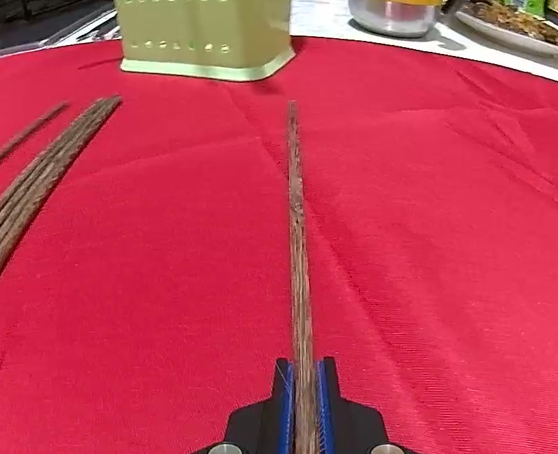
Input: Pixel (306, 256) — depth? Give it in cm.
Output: 17.1 cm.
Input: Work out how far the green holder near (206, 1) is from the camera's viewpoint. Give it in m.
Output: 0.267 m.
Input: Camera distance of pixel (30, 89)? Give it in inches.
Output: 12.8 in.
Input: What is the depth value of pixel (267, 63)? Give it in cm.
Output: 30.5 cm.
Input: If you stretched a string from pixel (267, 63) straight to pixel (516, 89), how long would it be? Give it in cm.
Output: 21.5 cm.
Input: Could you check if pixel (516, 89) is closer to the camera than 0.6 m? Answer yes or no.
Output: Yes.
